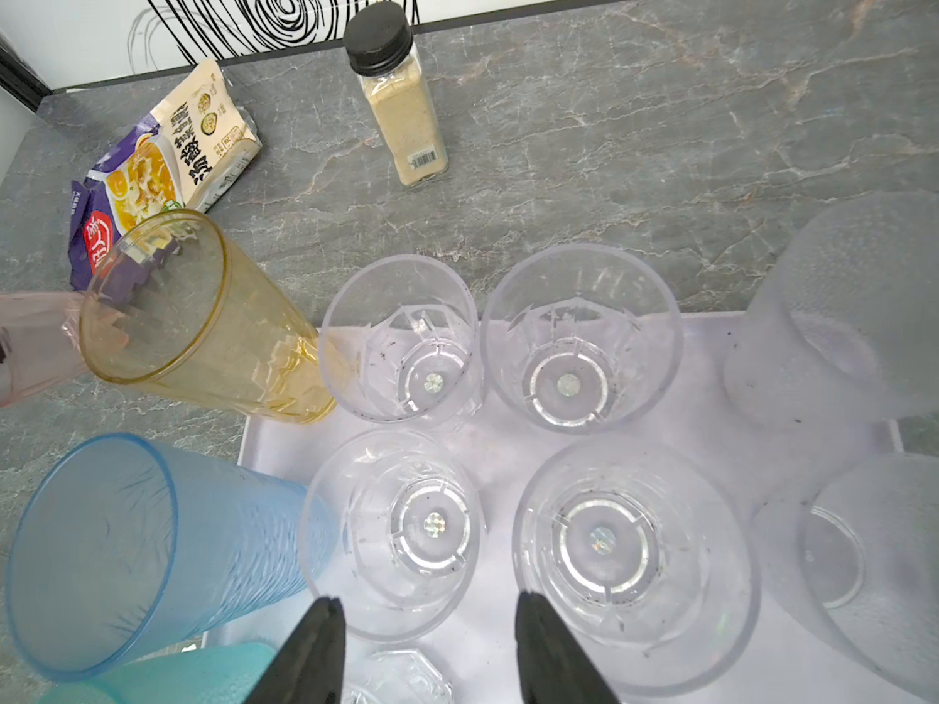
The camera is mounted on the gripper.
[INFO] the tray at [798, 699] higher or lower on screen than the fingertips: lower
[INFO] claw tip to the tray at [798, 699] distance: 0.22 m
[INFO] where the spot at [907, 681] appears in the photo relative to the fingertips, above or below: below
